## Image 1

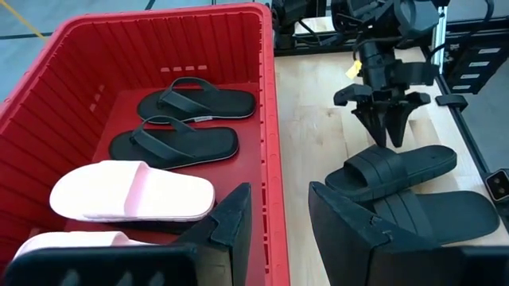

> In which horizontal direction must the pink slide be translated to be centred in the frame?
right
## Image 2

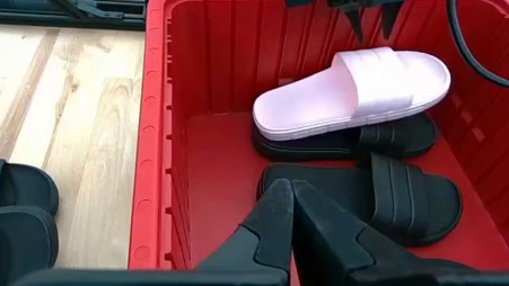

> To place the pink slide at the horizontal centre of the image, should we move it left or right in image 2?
left
